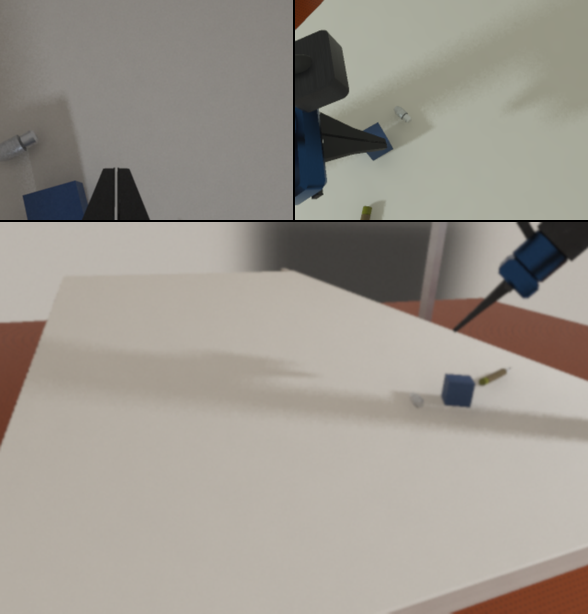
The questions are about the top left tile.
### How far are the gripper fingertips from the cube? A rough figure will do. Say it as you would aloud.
Three inches

